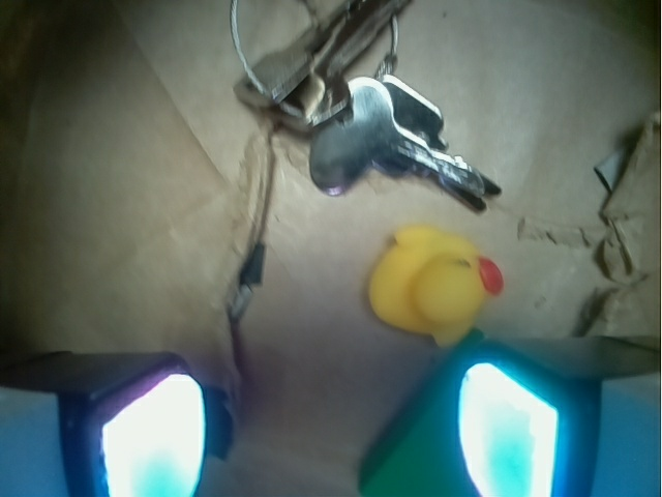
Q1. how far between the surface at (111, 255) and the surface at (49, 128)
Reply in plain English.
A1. Measured point to point, the surface at (111, 255) and the surface at (49, 128) are 0.049 m apart.

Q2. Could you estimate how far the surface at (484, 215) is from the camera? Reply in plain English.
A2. The surface at (484, 215) appears at a camera distance of 0.099 m.

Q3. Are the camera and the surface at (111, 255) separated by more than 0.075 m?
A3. Yes.

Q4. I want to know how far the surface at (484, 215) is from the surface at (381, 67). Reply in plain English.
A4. The estimated distance from the surface at (381, 67) to the surface at (484, 215) is 0.053 m.

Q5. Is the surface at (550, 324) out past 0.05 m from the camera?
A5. Yes.

